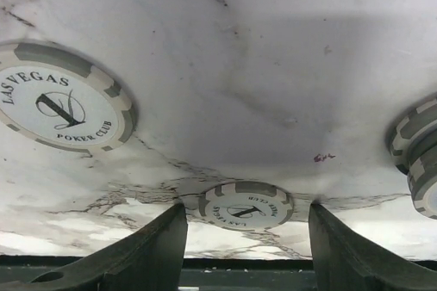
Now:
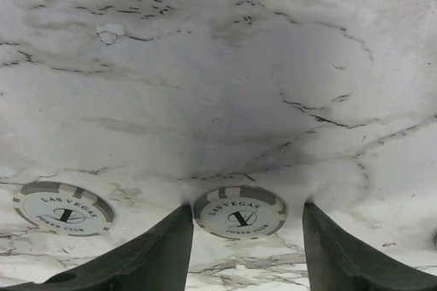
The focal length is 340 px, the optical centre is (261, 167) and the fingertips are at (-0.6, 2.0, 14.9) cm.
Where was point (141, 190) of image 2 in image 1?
out of view
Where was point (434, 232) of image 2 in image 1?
[387, 131]
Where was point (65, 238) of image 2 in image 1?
out of view
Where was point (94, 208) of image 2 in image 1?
out of view
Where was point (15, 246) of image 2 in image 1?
out of view
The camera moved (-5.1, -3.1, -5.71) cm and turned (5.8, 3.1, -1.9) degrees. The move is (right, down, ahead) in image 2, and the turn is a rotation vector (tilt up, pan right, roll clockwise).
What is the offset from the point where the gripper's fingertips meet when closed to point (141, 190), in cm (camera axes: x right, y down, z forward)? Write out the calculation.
Match in image 1: out of view, so can't triangulate
Estimated depth ≈ 13.8 cm
Right of the camera = (x − centre x) × depth ÷ focal length = (141 − 261) × 13.8 ÷ 340 = -4.9 cm
Down from the camera = (y − centre y) × depth ÷ focal length = (190 − 167) × 13.8 ÷ 340 = 0.9 cm
From the fingertips = (right, down, depth) − fingertips = (-4.9, 0.9, 13.8) − (-0.6, 2.0, 14.9) = (-4.3, -1.1, -1.1) cm
Is that point where the fingertips would close? maybe
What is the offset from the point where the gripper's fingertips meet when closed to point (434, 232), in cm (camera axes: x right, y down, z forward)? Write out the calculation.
Match in image 1: (387, 131)
Lens distortion: small
With the camera's turn undone = (387, 131) rotated by (-5.8, -3.1, 1.9) degrees = (366, 170)
Disparity in x = 366 − 434 = -68 px
Pixels from centre = 366 − 261 = 105 px
Depth = (focal length × move right − pixels from centre × move ahead) ÷ disparity = (340 × (-5.1) − 105 × (-5.71)) ÷ (-68) = (-1734 − (-599.55)) ÷ (-68) = -1134.45 ÷ (-68) = 16.7 cm
Right of the camera = (x − centre x) × depth ÷ focal length = (434 − 261) × 16.7 ÷ 340 = 8.5 cm
Down from the camera = (y − centre y) × depth ÷ focal length = (232 − 167) × 16.7 ÷ 340 = 3.2 cm
From the fingertips = (right, down, depth) − fingertips = (8.5, 3.2, 16.7) − (-0.6, 2.0, 14.9) = (9.1, 1.2, 1.8) cm
Is that point where the fingertips would close? no
